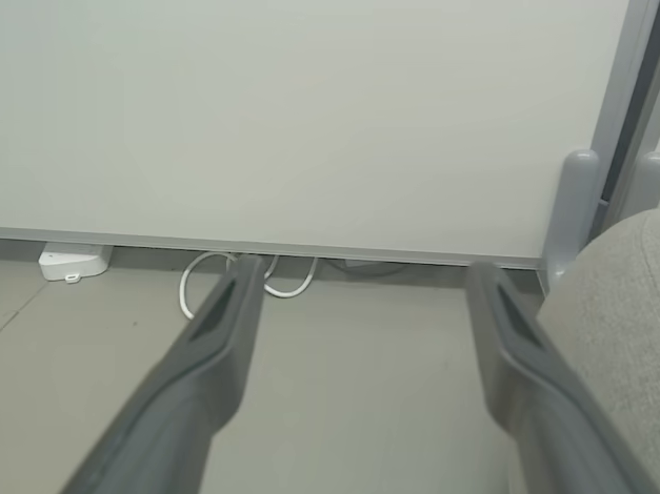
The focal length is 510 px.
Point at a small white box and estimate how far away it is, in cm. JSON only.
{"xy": [72, 261], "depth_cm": 76.5}
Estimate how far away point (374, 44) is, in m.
0.538
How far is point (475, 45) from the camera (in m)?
0.529
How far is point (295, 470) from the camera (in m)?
0.532
